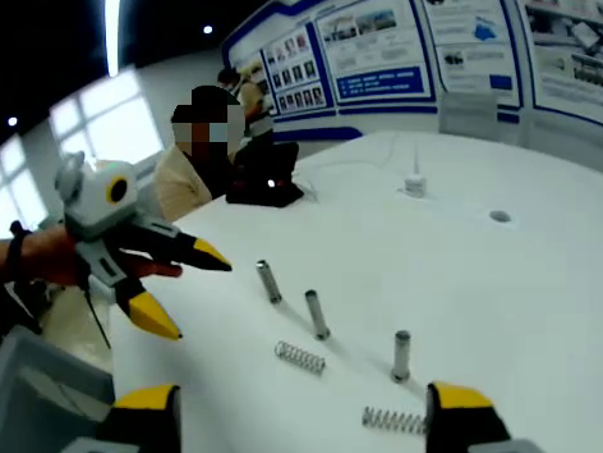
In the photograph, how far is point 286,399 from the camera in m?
0.20

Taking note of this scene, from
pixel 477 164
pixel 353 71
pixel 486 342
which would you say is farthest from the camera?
pixel 353 71

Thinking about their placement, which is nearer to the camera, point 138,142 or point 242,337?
point 242,337

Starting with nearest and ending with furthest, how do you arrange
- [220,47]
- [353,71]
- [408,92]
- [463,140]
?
[463,140], [408,92], [353,71], [220,47]

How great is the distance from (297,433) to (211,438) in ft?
0.26

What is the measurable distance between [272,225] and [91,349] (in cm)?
195.1

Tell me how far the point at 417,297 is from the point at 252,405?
20.1 cm

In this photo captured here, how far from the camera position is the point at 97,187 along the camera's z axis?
0.18m

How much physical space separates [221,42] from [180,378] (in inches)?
199.92

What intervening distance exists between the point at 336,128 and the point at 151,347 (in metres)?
3.02

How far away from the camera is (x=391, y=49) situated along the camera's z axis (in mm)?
1871

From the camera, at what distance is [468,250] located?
0.31 meters

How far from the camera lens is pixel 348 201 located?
0.53 metres

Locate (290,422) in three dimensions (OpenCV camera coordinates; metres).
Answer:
(-0.009, 0.158, 0.175)

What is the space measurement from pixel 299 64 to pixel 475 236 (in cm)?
317.1

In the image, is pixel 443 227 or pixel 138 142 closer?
pixel 443 227

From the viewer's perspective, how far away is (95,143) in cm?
315.5

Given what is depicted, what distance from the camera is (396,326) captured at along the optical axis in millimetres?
239

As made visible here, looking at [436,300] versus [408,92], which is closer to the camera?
[436,300]

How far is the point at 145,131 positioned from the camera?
359.0 centimetres

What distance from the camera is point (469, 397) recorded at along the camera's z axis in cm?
7.5

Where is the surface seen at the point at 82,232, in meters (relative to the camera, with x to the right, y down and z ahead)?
(-0.195, -0.003, 0.181)

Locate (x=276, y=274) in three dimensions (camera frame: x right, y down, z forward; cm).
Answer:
(-3.5, 6.6, 36.8)
